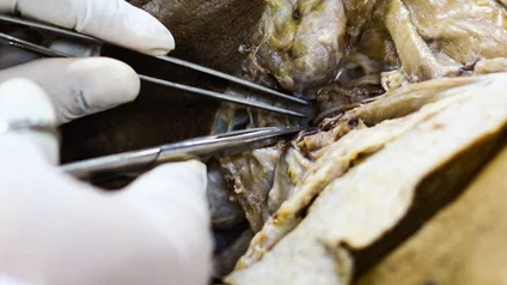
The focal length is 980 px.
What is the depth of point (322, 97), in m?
0.41
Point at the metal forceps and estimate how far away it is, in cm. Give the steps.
Position in the image: (177, 153)
Edge pixels: (65, 173), (299, 129)
Apparent size = √((299 - 65)² + (173 - 129)²) = 238 px
Physical size ≈ 8.5 cm
Depth = focal length · physical size / apparent size = 980 · 8.5 / 238 = 35.0 cm
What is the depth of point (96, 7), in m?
0.38
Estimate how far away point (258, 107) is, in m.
0.40
